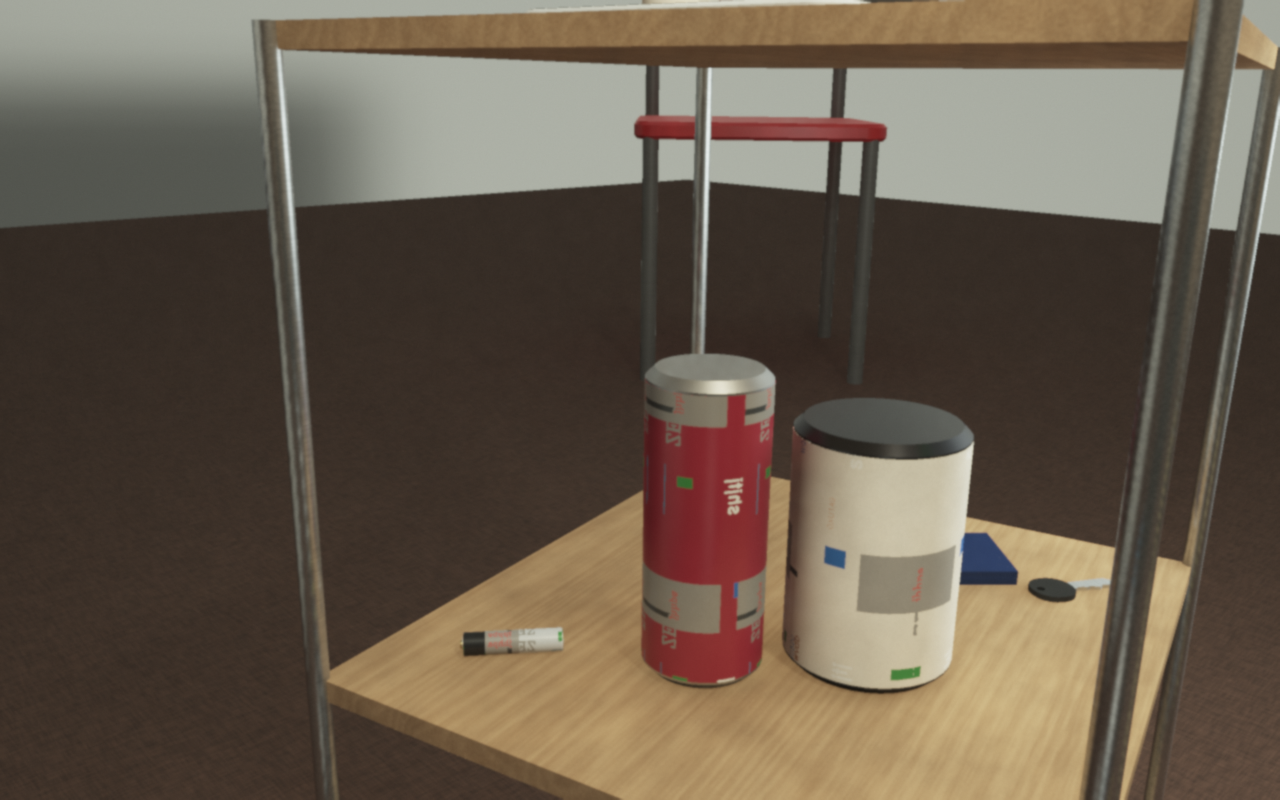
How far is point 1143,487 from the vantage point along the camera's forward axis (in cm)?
26.4

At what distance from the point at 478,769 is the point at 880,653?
19.80 inches

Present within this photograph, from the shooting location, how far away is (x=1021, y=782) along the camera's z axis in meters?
0.398

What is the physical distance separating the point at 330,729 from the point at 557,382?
1.513 meters

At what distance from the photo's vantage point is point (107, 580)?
46.02 inches

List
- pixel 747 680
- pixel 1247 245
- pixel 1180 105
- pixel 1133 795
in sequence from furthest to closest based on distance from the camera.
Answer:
pixel 1133 795
pixel 1247 245
pixel 747 680
pixel 1180 105

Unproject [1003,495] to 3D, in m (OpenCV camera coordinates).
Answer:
(0.484, 0.127, 1.446)

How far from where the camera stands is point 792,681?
464 millimetres

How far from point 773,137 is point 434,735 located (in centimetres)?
156.9

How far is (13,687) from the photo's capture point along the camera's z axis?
37.85 inches

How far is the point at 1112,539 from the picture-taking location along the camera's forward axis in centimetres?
130.8

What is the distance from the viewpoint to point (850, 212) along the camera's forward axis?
15.520ft

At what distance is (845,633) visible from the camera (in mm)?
447

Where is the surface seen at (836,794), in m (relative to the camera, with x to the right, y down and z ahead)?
(0.071, 0.142, 0.390)

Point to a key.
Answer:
(1063, 588)

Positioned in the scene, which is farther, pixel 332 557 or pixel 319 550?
pixel 332 557

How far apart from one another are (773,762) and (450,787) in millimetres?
494

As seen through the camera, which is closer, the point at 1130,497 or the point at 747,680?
the point at 1130,497
